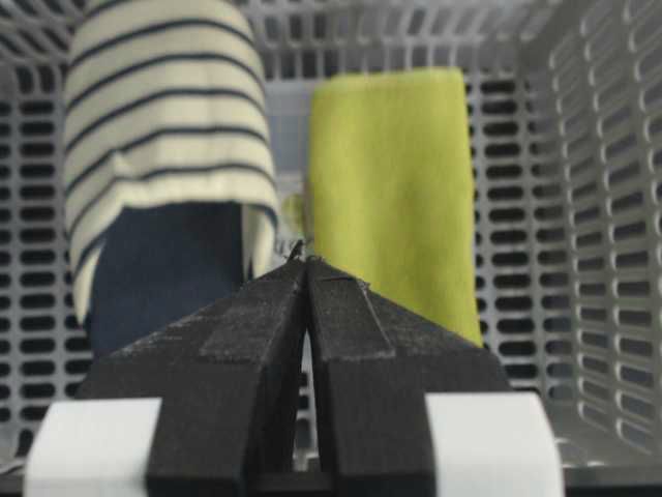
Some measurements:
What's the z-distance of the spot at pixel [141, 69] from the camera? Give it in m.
0.32 m
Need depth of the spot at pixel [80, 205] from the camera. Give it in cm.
32 cm
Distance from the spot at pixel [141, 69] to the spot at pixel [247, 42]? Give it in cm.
6 cm
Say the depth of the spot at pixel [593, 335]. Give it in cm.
40 cm
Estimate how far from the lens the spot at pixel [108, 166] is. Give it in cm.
31 cm
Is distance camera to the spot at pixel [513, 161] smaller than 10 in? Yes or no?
no
